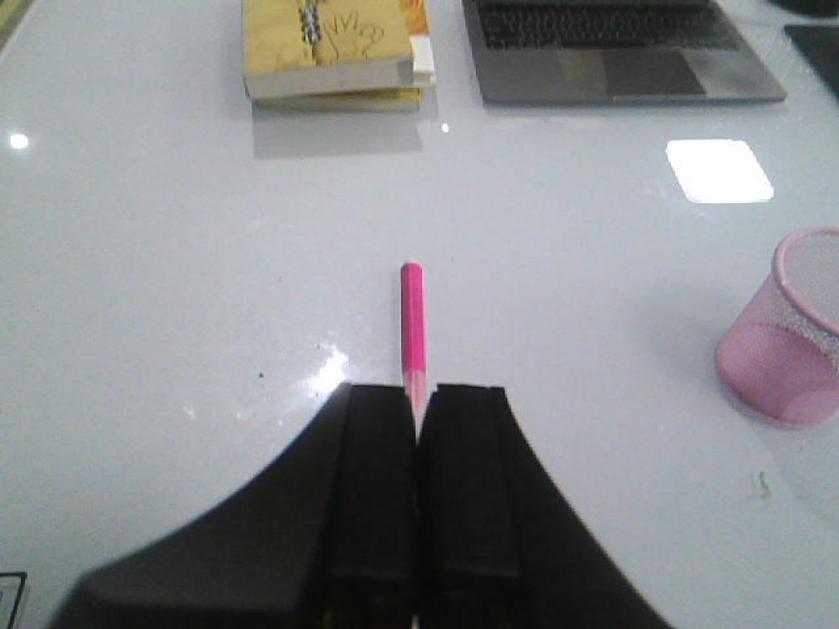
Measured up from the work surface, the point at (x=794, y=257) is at 8.3 cm.
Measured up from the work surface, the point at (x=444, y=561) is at 28.6 cm.
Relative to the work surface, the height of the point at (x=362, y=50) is 6.6 cm.
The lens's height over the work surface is 36.4 cm.
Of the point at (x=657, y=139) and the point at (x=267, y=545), the point at (x=267, y=545) is higher.
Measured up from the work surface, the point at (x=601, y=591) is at 28.9 cm.
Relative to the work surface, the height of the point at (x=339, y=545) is 28.5 cm.
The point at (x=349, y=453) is 27.5 cm above the work surface.
